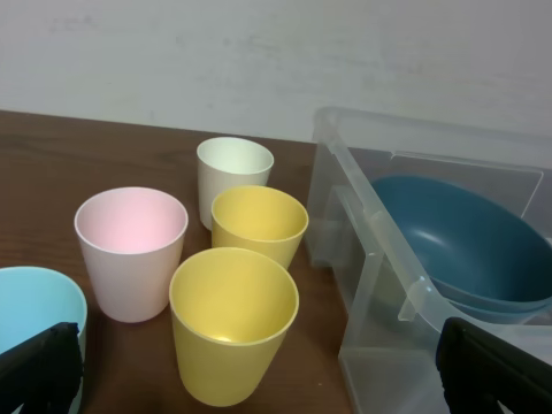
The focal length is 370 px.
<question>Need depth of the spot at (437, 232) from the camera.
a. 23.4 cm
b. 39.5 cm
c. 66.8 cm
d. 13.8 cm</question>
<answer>b</answer>
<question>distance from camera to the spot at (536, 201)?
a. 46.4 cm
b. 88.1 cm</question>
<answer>a</answer>
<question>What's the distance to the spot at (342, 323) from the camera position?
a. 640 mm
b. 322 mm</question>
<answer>b</answer>
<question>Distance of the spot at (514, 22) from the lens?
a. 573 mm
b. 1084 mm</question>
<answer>a</answer>
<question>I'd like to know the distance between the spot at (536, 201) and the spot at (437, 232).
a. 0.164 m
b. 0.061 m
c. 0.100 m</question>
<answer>a</answer>
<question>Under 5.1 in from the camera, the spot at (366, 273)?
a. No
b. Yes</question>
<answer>a</answer>
